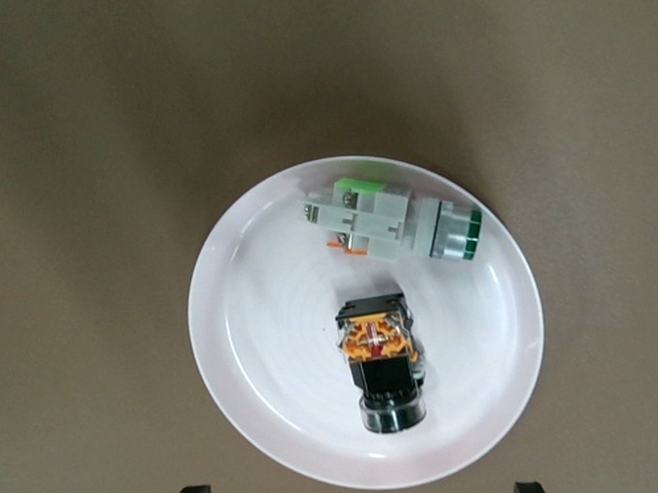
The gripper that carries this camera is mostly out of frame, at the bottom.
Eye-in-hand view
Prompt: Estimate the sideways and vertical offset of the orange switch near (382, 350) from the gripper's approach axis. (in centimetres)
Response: Right: 0.5 cm; up: 2.7 cm.

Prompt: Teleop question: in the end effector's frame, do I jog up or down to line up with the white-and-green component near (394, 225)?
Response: Up.

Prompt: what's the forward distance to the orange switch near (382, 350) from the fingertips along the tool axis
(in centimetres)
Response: 9.3 cm.

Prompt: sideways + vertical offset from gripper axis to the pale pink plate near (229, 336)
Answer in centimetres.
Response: Left: 8.1 cm; up: 2.9 cm.

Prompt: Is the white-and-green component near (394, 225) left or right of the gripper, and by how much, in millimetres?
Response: Right: 10 mm.

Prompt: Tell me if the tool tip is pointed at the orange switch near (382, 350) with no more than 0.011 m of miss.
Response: No.

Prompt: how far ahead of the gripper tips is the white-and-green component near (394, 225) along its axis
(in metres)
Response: 0.069 m.

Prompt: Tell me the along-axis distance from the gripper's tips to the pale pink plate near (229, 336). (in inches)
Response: 5.0 in.

